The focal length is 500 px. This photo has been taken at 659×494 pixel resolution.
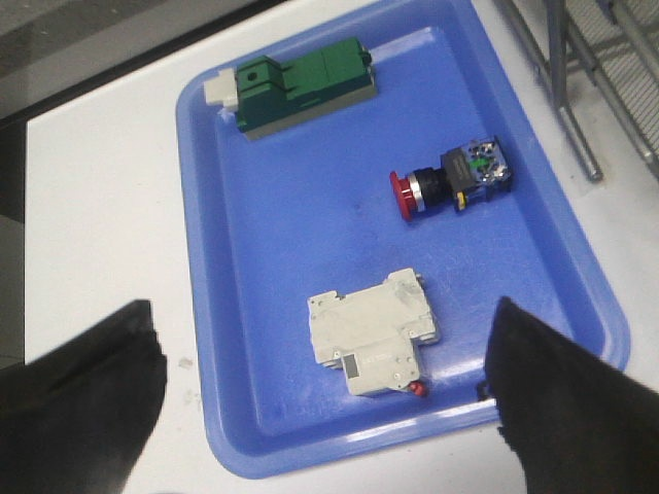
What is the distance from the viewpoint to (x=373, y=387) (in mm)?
295

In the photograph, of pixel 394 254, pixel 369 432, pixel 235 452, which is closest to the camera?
pixel 369 432

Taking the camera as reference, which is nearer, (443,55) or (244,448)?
(244,448)

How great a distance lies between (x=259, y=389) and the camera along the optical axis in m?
0.352

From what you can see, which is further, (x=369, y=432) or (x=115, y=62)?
(x=115, y=62)

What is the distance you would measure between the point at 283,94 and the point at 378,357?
0.218m

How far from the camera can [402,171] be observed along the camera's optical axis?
0.381m

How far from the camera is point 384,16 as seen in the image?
41.0 cm

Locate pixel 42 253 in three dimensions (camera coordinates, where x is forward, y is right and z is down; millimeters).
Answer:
(466, -263, 27)

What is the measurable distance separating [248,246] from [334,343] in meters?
0.123

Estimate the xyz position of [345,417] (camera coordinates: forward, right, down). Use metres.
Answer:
(0.325, 0.010, 0.124)

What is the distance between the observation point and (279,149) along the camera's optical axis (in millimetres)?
423

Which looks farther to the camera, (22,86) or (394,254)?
(22,86)

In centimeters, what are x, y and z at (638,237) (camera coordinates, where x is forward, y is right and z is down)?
(31.7, 19.2, 0.8)

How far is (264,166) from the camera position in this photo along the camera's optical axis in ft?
1.384

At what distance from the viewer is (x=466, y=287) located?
1.096 feet

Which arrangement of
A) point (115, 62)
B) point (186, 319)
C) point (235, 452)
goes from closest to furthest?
point (235, 452) → point (186, 319) → point (115, 62)

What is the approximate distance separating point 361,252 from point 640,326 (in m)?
0.177

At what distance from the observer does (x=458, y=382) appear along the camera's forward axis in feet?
1.028

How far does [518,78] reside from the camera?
1.249 ft

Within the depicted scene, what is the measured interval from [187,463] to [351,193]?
0.224 metres

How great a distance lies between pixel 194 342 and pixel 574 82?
34.1 cm

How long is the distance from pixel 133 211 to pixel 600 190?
0.372 m
